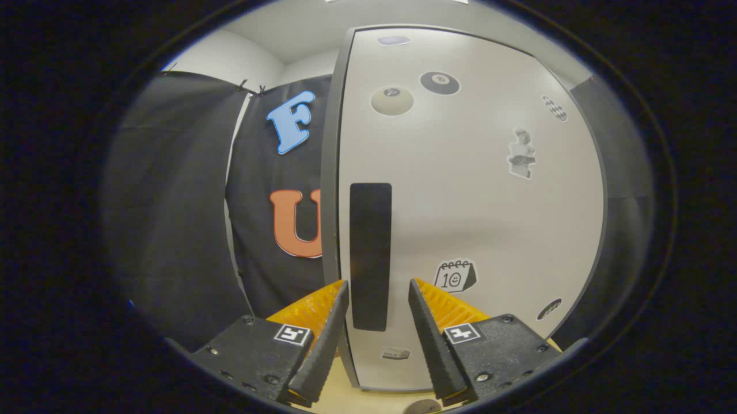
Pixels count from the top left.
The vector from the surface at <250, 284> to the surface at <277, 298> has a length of 7in.
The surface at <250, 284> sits 31in from the camera.
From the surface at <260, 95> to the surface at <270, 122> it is 14in.
